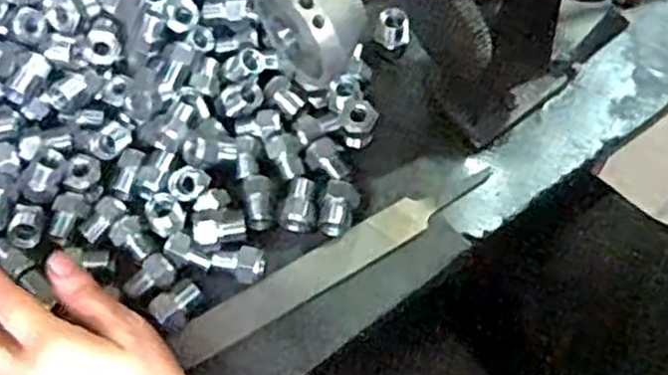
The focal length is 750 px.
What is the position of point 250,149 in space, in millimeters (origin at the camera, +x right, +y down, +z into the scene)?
(-51, -23, 462)

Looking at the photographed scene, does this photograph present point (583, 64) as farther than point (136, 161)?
Yes

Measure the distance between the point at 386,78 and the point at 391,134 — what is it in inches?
1.53

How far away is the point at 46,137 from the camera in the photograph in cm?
44.8

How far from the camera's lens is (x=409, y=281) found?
0.444m

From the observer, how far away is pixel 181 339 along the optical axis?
0.422 metres

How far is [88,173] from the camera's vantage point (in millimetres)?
450

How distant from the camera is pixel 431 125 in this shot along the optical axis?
1.587 feet

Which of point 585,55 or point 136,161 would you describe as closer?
point 136,161

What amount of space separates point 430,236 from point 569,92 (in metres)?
0.142

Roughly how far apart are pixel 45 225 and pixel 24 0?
14.0cm

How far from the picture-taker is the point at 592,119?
492 mm

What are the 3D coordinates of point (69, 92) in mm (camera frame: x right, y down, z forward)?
(-162, -58, 457)

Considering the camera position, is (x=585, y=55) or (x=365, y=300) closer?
(x=365, y=300)

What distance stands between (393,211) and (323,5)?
180mm

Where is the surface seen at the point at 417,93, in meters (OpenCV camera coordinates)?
(0.054, -0.061, 0.488)

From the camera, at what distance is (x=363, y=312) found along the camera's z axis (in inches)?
17.22

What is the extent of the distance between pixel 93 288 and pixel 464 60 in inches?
10.66

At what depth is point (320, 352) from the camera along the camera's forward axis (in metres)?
0.435

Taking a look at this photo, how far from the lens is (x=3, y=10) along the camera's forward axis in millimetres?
456

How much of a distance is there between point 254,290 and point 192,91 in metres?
0.137
